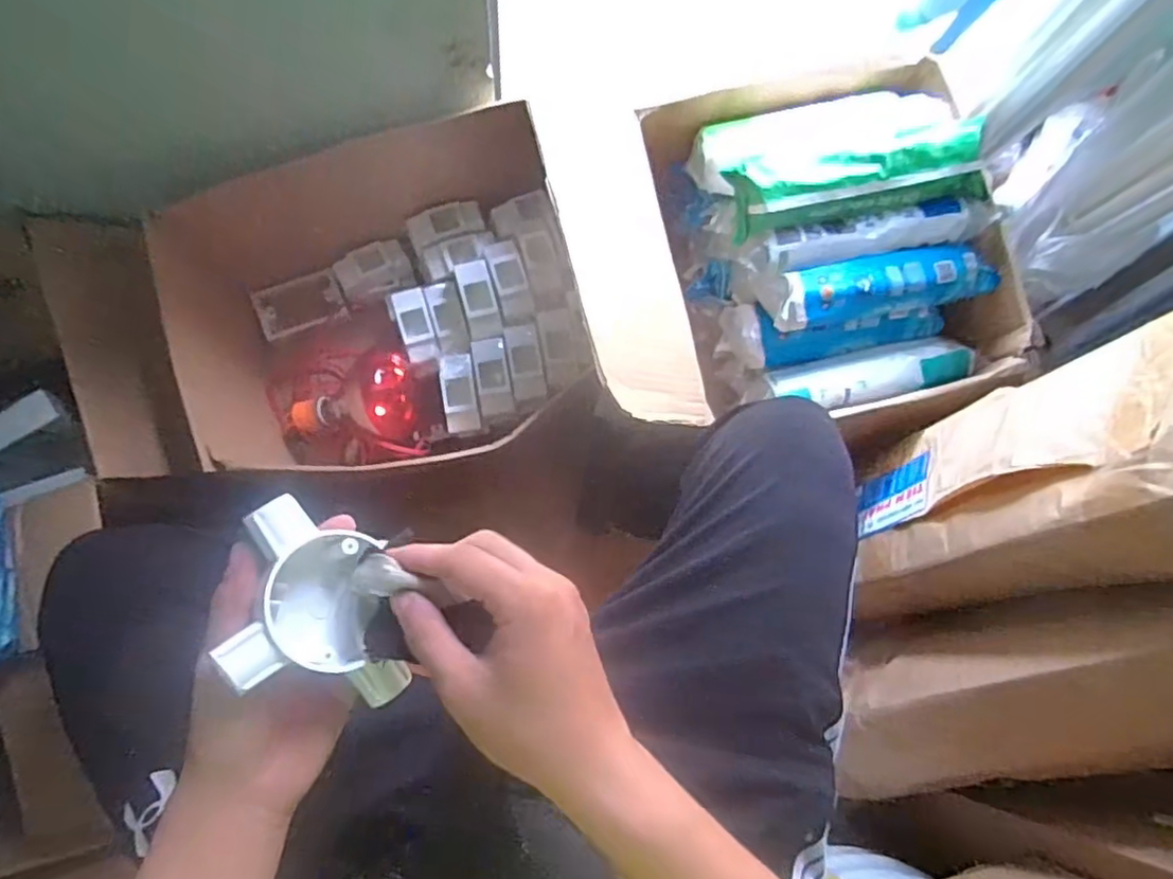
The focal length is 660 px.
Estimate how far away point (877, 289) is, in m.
0.79
